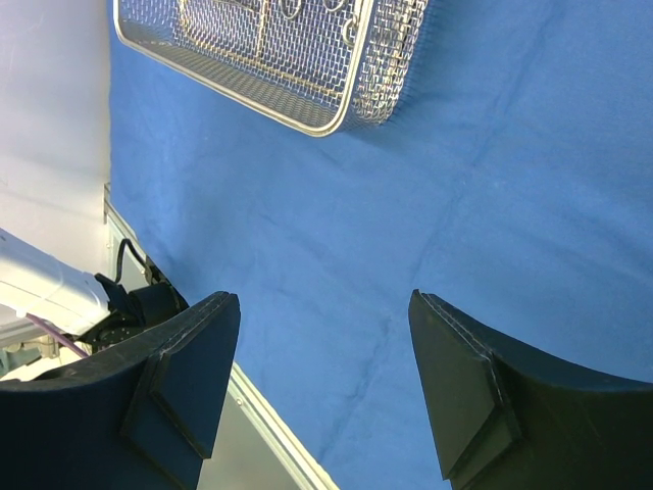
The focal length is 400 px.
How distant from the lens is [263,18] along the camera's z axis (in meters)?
0.361

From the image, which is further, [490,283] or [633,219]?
[490,283]

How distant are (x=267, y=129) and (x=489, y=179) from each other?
22.0cm

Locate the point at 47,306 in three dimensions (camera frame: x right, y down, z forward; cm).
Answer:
(-30.5, 7.0, 43.8)

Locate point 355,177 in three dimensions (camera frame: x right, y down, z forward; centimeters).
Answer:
(2.5, -5.3, 32.3)

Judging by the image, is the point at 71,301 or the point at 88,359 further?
the point at 71,301

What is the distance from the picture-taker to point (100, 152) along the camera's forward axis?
718mm

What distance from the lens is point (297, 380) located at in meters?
0.436

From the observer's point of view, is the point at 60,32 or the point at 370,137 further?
the point at 60,32

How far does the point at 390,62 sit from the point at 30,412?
0.252 m

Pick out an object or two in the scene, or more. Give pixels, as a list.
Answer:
- tray (337, 112)

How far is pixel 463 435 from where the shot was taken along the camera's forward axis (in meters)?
0.091

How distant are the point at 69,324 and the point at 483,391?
0.519 meters

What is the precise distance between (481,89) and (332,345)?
0.254 metres

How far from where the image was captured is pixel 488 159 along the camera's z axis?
0.248 meters

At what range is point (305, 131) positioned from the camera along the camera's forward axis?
0.860 ft

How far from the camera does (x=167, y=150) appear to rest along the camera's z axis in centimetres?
53.9

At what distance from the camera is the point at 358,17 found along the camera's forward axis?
22.5 centimetres
